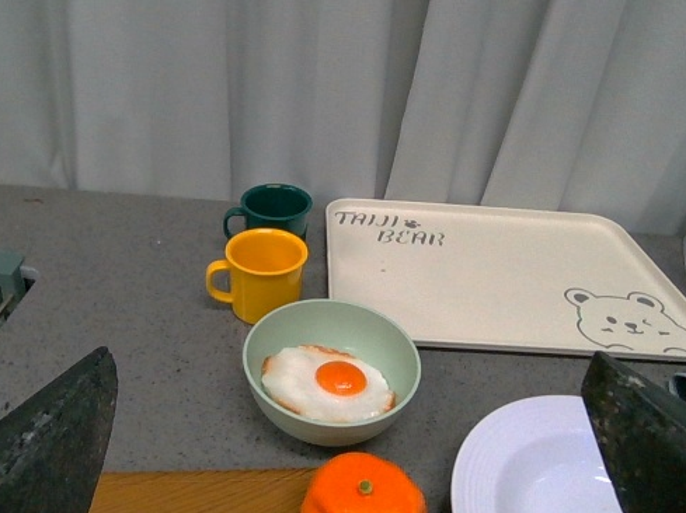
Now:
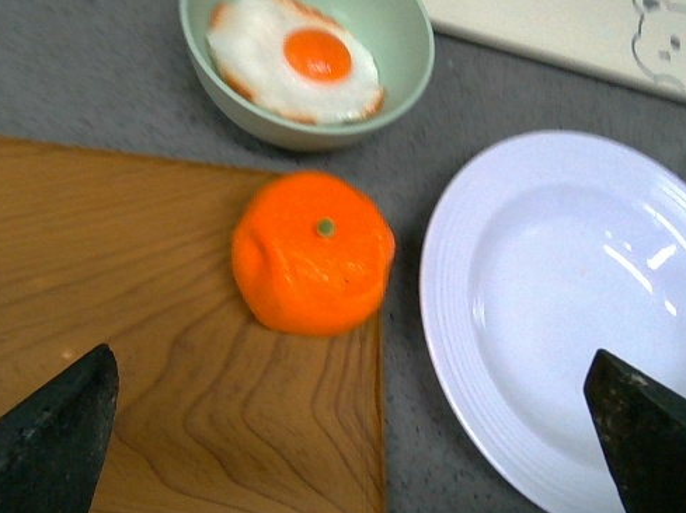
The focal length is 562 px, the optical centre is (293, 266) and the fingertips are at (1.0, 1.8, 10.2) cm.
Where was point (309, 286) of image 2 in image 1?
out of view
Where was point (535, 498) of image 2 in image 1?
out of view
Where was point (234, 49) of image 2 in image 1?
[282, 384]
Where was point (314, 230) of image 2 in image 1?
[358, 490]
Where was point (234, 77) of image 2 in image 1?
[285, 402]
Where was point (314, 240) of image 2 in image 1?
[360, 498]
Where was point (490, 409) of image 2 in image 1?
out of view
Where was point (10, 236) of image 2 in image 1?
out of view
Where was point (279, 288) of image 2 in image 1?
out of view
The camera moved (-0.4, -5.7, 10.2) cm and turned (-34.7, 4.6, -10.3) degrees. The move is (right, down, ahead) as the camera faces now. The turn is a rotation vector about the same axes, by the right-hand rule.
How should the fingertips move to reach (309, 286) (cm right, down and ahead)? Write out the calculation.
Match in image 1: out of view, so can't triangulate
Depth by eye ~ 22.7 cm
Right of the camera = (x - centre x) * depth / focal length = (309 - 293) * 22.7 / 562 = 0.6 cm
Down from the camera = (y - centre y) * depth / focal length = (286 - 266) * 22.7 / 562 = 0.8 cm
From the fingertips = (right, down, depth) - fingertips = (0.6, 0.8, 22.7) - (1.0, 1.8, 10.2) = (-0.4, -1.0, 12.5) cm
Between the fingers? no
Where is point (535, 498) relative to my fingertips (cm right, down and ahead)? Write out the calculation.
Match in image 1: out of view, so can't triangulate
Depth by eye ~ 25.1 cm
Right of the camera ~ 10.9 cm
Down from the camera ~ 10.5 cm
From the fingertips = (right, down, depth) - fingertips = (10.9, 10.5, 25.1) - (1.0, 1.8, 10.2) = (9.9, 8.7, 14.9) cm
Between the fingers? no
